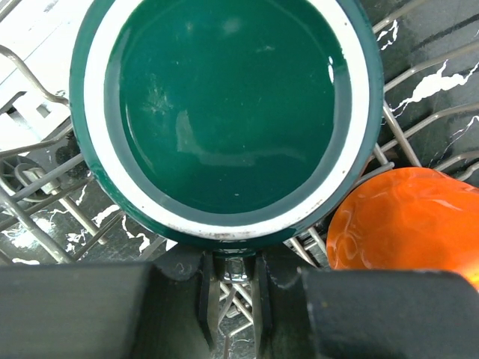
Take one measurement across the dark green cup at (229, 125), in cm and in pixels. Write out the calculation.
Physical size ≈ 7.9 cm
Edge pixels: (73, 125), (379, 125)
Size in pixels = 379 − 73 = 306 px
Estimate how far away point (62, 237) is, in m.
0.202
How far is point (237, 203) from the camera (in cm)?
8.4
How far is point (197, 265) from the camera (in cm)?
8.0
